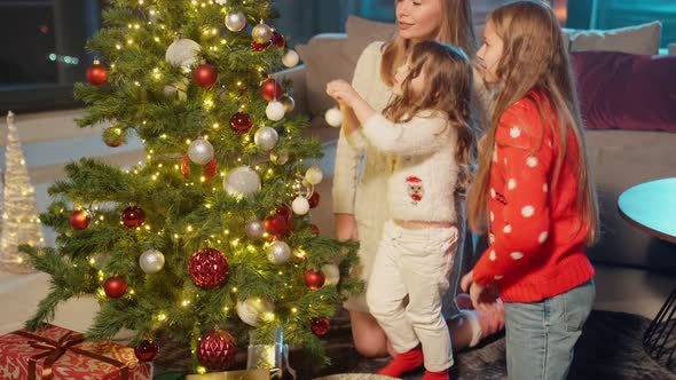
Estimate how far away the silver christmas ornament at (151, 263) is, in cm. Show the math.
Edge pixels: (138, 261), (165, 261)
Physical span ≈ 6.7 cm
Span in the image = 165 - 138 = 27 px
Focal length ≈ 790 px
Distance = focal length · physical span / span in the image = 790 · 6.7 / 27 = 196.0 cm
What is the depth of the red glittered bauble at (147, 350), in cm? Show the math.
Edge pixels: (133, 350), (158, 350)
Physical span ≈ 6.4 cm
Span in the image = 158 - 133 = 25 px
Distance = focal length · physical span / span in the image = 790 · 6.4 / 25 = 202.2 cm
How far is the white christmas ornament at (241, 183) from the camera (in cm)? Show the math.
Edge pixels: (223, 181), (260, 181)
Physical span ≈ 9.4 cm
Span in the image = 260 - 223 = 37 px
Distance = focal length · physical span / span in the image = 790 · 9.4 / 37 = 200.7 cm
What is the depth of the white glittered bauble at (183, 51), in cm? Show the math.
Edge pixels: (167, 47), (198, 58)
Physical span ≈ 8.0 cm
Span in the image = √((198 - 167)² + (58 - 47)²) = 33 px
Distance = focal length · physical span / span in the image = 790 · 8.0 / 33 = 191.5 cm
